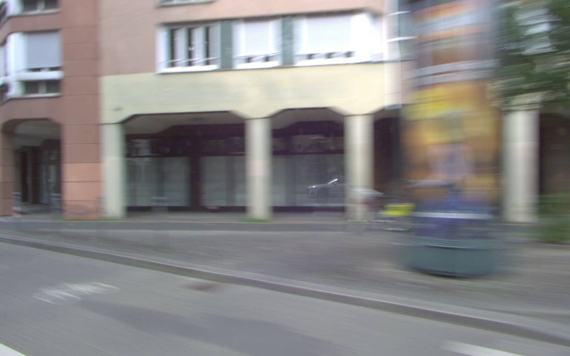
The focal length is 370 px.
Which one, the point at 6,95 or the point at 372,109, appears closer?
the point at 372,109

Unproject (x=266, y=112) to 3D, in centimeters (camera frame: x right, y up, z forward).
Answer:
(-59, 196, 1174)

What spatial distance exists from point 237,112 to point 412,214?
7.55 meters

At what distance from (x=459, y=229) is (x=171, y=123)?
12.4 m

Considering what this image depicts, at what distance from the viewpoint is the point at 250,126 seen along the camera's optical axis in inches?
578

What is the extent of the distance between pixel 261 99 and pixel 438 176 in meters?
7.50

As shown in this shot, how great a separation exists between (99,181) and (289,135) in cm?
678

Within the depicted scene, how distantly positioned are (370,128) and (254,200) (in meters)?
5.06

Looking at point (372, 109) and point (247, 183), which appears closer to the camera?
point (372, 109)

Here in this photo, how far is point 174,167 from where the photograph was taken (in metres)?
15.4

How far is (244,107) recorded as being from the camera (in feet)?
38.9

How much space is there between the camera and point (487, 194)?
5188mm

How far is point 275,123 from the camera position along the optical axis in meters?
13.1

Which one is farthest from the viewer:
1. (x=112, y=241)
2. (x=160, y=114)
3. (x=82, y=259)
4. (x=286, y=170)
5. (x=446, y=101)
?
(x=286, y=170)

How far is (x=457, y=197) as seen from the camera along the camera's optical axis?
17.1 ft

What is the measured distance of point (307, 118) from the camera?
44.0ft

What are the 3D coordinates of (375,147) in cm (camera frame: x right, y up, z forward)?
(330, 106, 1354)

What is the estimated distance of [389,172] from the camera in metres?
13.4

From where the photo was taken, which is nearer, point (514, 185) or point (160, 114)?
point (514, 185)

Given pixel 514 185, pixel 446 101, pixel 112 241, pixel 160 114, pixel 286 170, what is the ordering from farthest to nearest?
1. pixel 286 170
2. pixel 160 114
3. pixel 514 185
4. pixel 112 241
5. pixel 446 101

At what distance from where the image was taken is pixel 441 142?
17.4 ft

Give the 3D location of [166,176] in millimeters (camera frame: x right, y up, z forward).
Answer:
(-4812, 72, 15381)

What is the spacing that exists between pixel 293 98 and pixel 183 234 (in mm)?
5138
